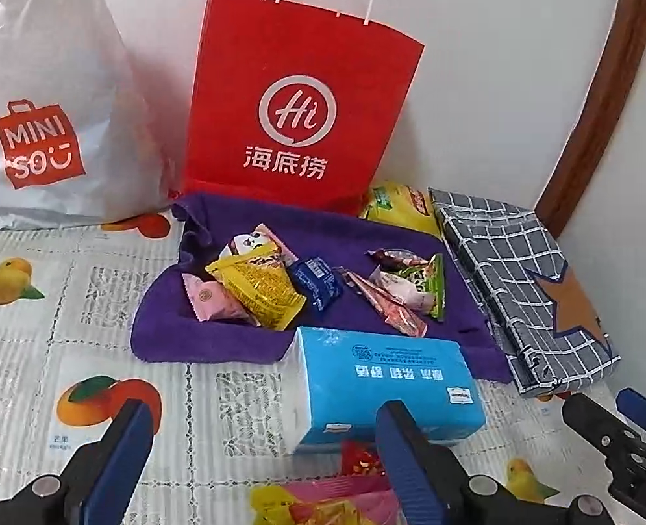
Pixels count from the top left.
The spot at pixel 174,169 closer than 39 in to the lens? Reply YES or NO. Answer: YES
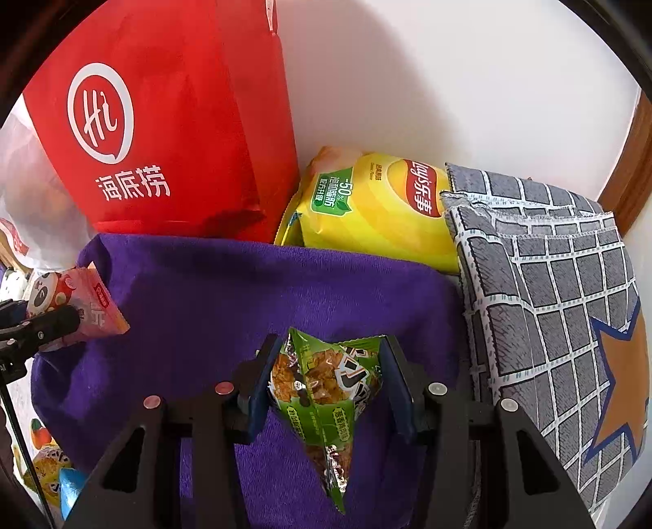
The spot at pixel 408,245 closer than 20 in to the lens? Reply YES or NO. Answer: YES
